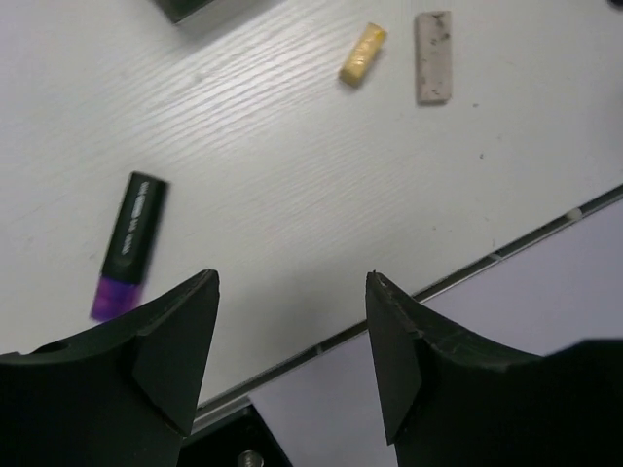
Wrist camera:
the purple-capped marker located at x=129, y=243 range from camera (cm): 24.9
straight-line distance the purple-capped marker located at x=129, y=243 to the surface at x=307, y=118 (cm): 14.3
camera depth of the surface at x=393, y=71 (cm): 25.4
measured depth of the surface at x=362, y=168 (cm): 26.3
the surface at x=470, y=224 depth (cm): 27.4
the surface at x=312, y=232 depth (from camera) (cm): 26.9
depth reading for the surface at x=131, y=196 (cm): 24.7
